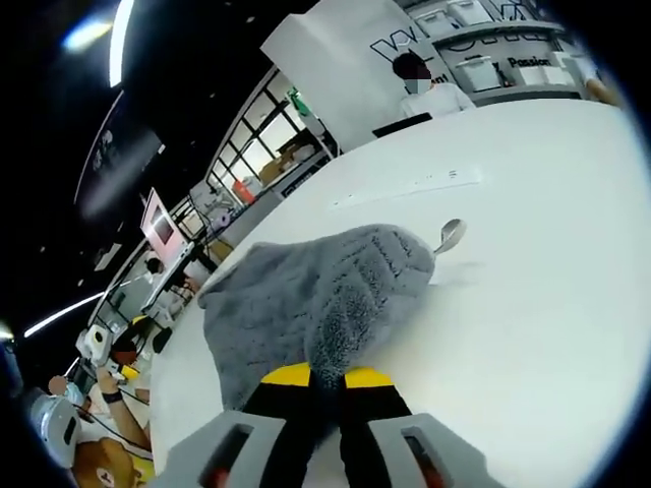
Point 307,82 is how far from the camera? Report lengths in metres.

1.91

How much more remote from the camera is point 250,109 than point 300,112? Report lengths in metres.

1.27

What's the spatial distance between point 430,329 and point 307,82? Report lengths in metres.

2.86

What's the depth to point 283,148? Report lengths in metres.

3.44

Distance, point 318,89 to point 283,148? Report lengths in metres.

1.65

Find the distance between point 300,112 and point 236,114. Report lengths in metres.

2.40

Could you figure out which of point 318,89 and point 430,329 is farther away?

point 318,89

